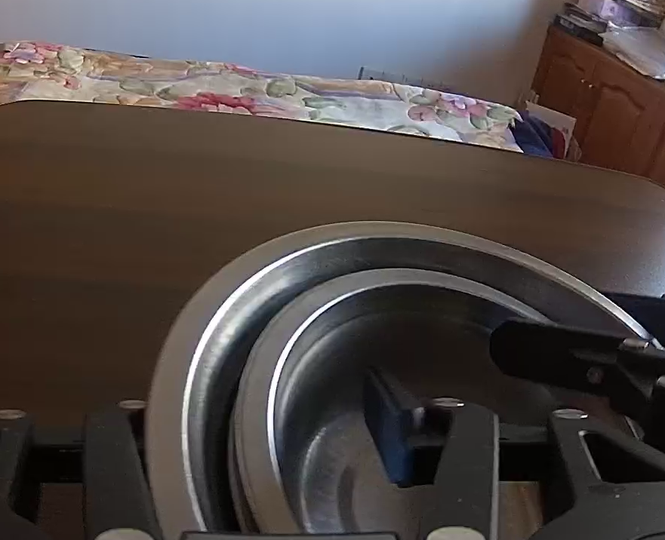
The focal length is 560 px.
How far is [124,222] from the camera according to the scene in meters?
0.28

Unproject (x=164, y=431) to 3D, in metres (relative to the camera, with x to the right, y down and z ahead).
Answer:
(-0.030, 0.029, 0.094)

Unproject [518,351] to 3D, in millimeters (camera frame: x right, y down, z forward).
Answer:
(56, 25, 162)

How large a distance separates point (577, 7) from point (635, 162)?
0.74 metres

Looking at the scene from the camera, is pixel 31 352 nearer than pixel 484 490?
No

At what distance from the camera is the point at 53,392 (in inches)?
7.45

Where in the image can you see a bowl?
[348,450]

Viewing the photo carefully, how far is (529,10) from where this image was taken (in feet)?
6.54

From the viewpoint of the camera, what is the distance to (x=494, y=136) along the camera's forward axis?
1281 millimetres

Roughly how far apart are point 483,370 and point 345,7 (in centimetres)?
198.5

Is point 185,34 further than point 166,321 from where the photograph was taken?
Yes

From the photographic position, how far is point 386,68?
2062 mm

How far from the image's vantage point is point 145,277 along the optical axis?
9.95 inches

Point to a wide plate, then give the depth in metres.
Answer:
(213,322), 0.117 metres

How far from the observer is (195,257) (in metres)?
0.27

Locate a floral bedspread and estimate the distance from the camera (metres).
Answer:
(213, 88), 1.174 metres

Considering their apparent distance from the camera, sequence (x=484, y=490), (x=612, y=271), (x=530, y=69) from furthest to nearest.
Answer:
(x=530, y=69) → (x=612, y=271) → (x=484, y=490)

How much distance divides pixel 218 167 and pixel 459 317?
0.739 ft

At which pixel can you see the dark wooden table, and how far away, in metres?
[77,224], 0.273 metres

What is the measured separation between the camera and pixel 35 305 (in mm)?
221

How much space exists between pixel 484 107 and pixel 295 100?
0.52 meters
